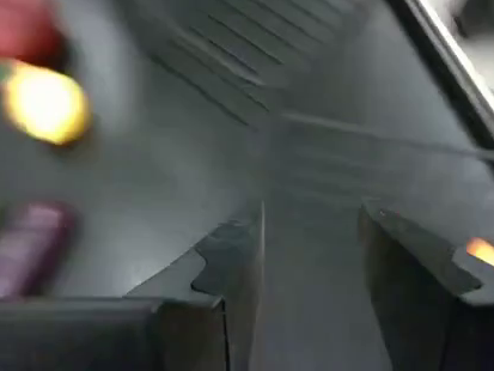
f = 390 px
- the red fruit at column 10, row 19 along-axis offset from the gripper tips (centimetres): 29.7
- the red fruit at column 10, row 19 offset left or right of the jaws (centimetres; count right as positive): -27.3
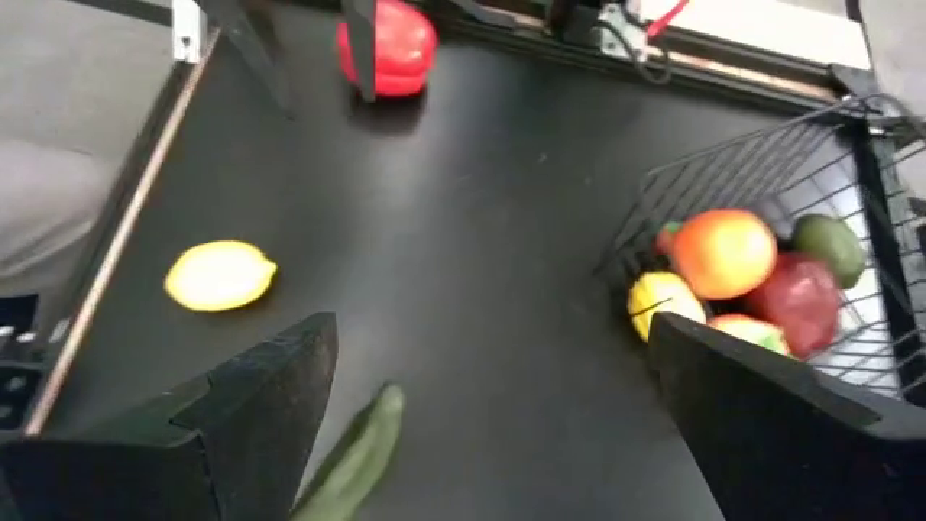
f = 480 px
- the red fruit at column 796, row 301 along-axis offset from the gripper tips (centimetres): 24.5
- the round orange fruit at column 725, row 246 offset left or right of the jaws (centimetres; use signs: + is right): +19.3
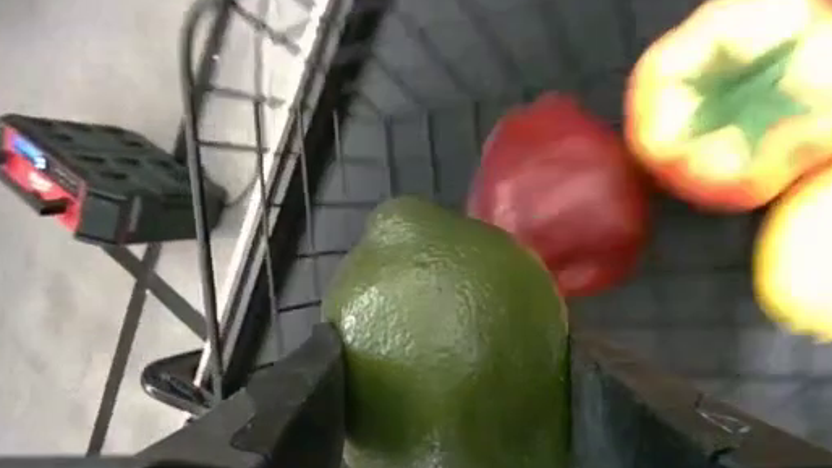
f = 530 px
- the yellow-orange pepper at column 756, row 88 along-axis offset from the gripper tips (centimetres): 8.8
- the yellow-orange pepper at column 756, row 88 offset left or right of the jaws (centimetres; positive means right): +10.7
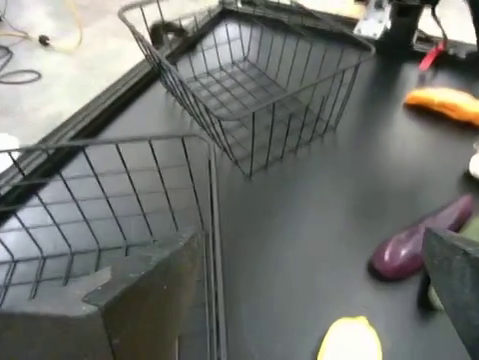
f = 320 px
- the eggplant at column 395, row 260 along-axis offset from the gripper tips (centimetres): 17.6
- the eggplant at column 395, row 260 offset left or right of the jaws (centimetres; use signs: + is right): +9.9
